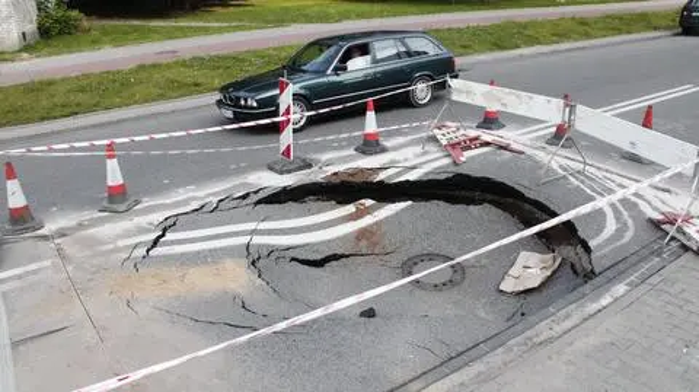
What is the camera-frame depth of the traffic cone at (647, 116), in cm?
970.7
